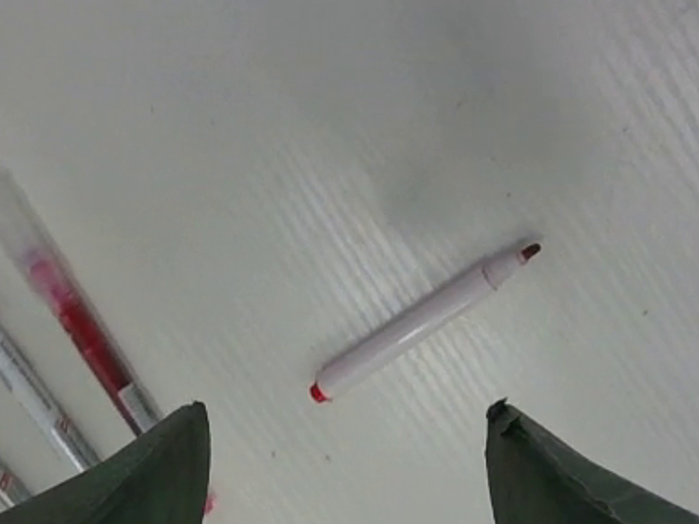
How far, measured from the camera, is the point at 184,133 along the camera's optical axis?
22.4cm

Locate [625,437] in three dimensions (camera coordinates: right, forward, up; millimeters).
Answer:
(87, 219, -55)

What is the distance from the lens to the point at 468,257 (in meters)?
0.213

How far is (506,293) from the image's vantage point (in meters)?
0.214

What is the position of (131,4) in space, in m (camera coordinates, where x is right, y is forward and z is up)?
(-0.064, 0.216, 0.075)

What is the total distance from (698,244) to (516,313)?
0.176 ft

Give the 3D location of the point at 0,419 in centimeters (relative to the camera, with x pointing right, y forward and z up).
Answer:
(-14.1, 28.2, -6.4)

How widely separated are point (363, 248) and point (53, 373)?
0.439 ft

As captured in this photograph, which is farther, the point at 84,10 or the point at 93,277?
the point at 93,277

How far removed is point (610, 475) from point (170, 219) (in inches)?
6.79

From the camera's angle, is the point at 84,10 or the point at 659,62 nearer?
the point at 659,62

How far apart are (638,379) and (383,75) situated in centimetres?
11.7

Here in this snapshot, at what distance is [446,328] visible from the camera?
0.223 metres

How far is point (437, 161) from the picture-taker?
0.680 feet

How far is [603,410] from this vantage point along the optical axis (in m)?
0.218

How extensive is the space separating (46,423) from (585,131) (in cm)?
21.5

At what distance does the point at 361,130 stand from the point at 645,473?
14.0 centimetres

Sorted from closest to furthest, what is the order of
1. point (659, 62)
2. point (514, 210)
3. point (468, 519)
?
point (659, 62) < point (514, 210) < point (468, 519)

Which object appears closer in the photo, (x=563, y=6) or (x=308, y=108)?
(x=563, y=6)

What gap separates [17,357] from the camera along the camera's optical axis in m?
0.264

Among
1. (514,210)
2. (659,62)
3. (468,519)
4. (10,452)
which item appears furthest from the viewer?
(10,452)

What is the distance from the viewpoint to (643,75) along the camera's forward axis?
0.187 meters

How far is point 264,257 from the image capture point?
0.230 metres
